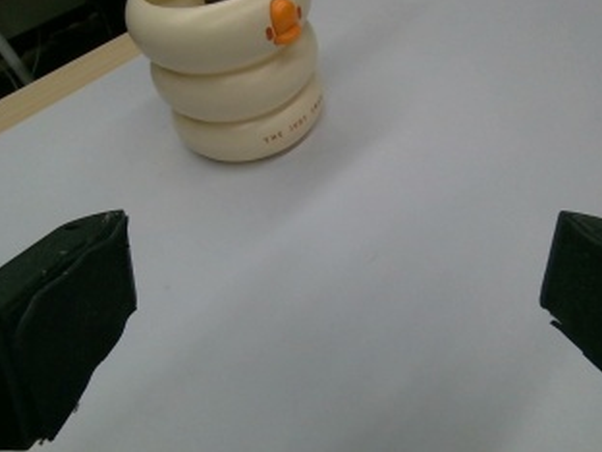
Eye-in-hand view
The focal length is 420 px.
- is the point at <20, 398> nearer to camera compared to the holder @ <232, 80>
= Yes.
- is the point at <301, 358> nearer to camera compared to the point at <444, 170>
= Yes.
- is the point at <58, 255> nearer to camera compared to the point at <234, 219>
= Yes.
- Judge whether the point at <367, 244> lies more than 20 inches away from the camera.
= No.
- Tell me the distance between the camera and the point at <367, 255>. I need it in inches. Roughly is fine. Number only.
= 8
- how far apart the holder @ <232, 80> and the point at <234, 219>
I need it in inches. Roughly is fine. Number only.
= 3
- how far away is the point at <367, 244> from the point at <20, 398>
I need it in inches. Roughly is fine. Number only.
= 7
- Estimate the true distance between the point at <444, 170> and the point at <58, 255>. I need it in inches. Roughly is fine. Number only.
= 8
